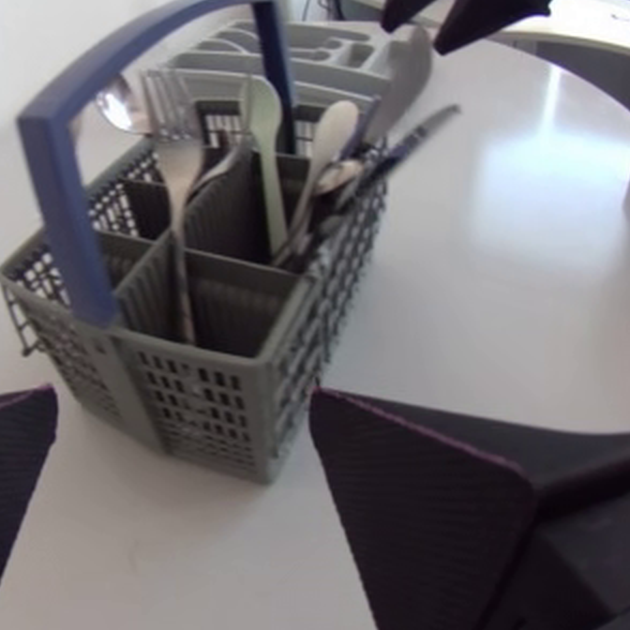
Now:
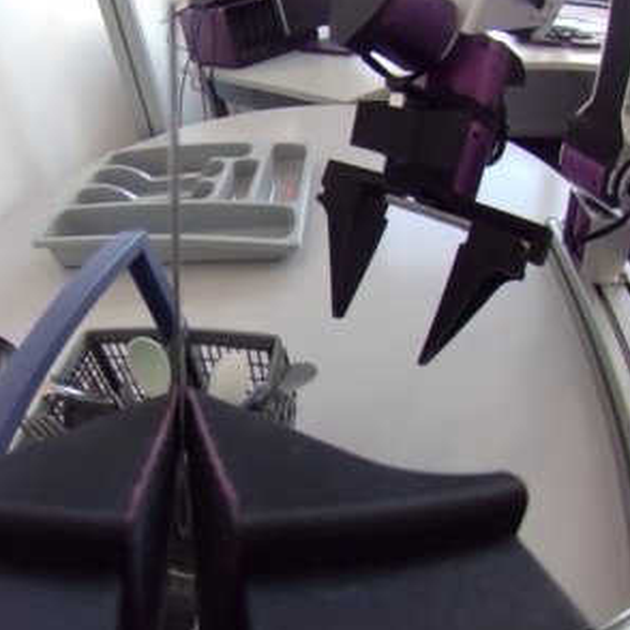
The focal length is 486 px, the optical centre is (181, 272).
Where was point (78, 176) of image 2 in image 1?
[199, 33]
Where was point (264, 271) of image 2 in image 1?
hidden
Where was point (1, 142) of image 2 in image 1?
out of view
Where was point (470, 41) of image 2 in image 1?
out of view
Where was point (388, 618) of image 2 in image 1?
on the gripper
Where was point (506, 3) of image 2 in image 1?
out of view
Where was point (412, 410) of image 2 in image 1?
[490, 262]
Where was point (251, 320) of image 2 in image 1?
hidden
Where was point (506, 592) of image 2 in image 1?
on the gripper
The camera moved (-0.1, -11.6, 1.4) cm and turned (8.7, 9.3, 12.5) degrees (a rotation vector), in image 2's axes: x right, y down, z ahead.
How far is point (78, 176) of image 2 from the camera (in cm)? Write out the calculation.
Same point in image 1: (199, 33)
Lens distortion: too large to triangulate
Estimated depth ≈ 97.6 cm
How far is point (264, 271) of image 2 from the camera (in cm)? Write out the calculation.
Same point in image 1: hidden, so can't triangulate
Estimated depth ≈ 55.6 cm
